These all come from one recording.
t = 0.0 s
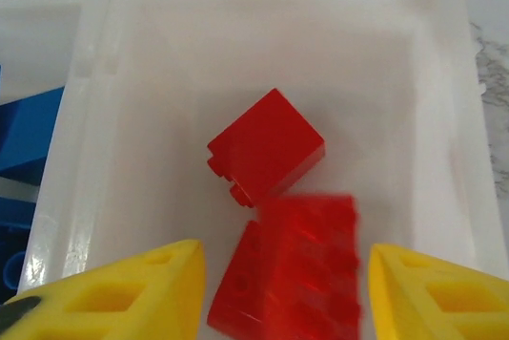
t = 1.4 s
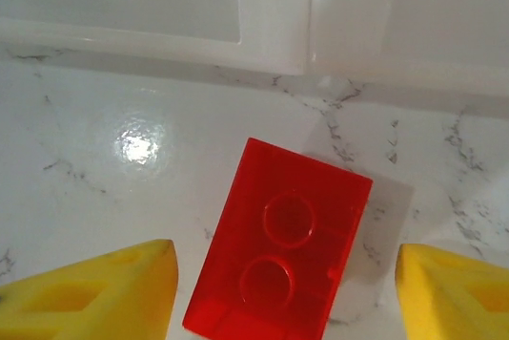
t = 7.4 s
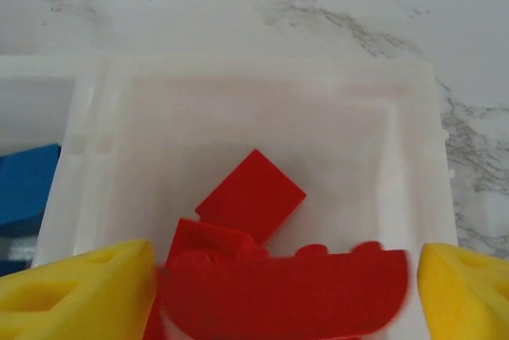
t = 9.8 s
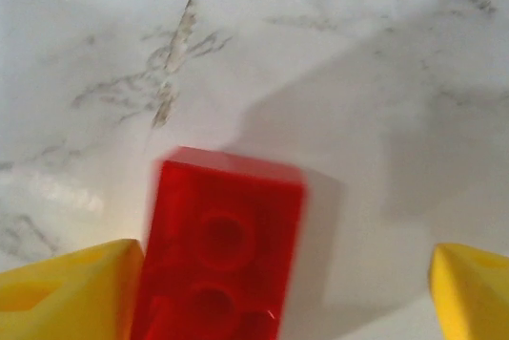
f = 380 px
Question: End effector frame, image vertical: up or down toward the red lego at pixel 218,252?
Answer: Up.

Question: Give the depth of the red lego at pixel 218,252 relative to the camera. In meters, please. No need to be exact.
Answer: 0.08 metres.

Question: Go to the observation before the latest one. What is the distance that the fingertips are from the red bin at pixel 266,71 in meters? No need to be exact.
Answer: 0.07 metres.

